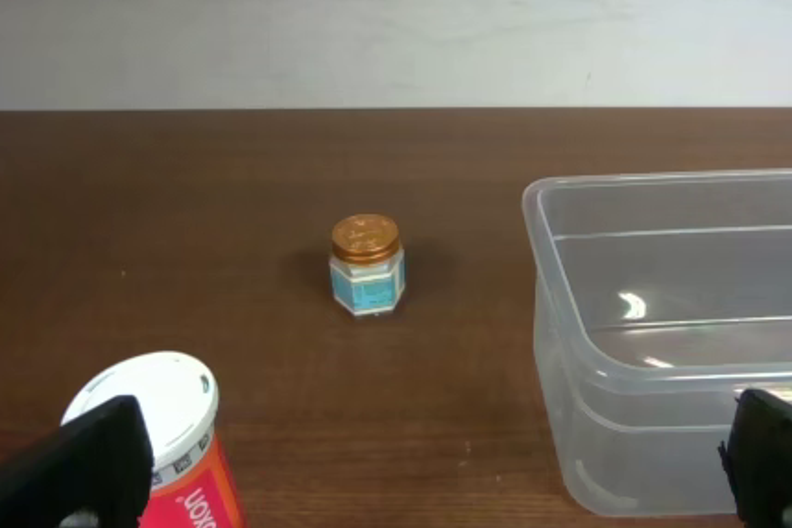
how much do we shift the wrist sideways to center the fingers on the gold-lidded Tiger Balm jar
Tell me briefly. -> Maybe 4.4 cm left.
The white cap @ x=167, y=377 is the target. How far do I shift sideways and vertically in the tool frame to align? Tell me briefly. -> You'd move 7.5 cm left and 3.9 cm down.
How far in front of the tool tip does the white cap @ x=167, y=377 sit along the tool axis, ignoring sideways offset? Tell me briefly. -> Around 5.5 cm to go.
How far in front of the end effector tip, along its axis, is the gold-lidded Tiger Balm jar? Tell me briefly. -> 22.1 cm from the fingertips.
